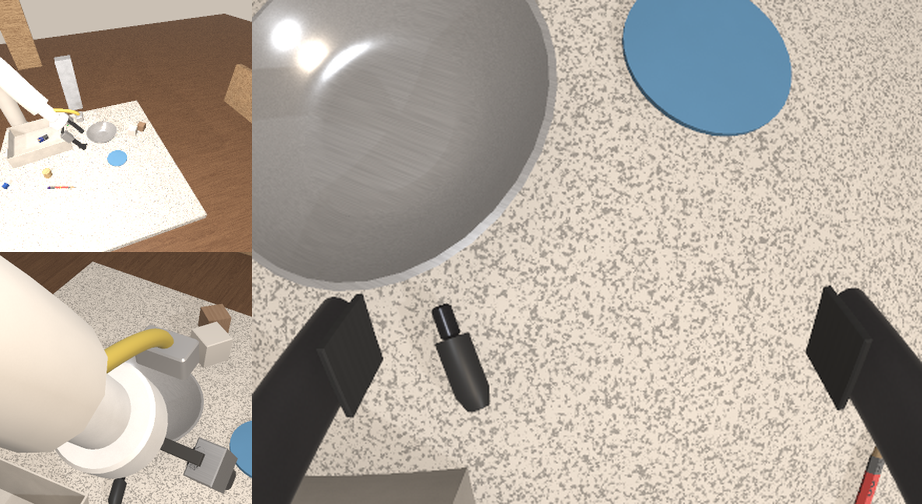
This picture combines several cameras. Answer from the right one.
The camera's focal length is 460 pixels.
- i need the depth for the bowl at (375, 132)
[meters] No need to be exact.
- about 0.19 meters
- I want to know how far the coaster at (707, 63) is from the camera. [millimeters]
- about 208 millimeters
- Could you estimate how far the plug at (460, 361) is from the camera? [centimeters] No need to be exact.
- about 17 centimeters
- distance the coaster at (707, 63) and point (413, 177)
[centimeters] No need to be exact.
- about 15 centimeters
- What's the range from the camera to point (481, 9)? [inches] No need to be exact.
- about 7 inches
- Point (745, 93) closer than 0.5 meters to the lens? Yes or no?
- yes
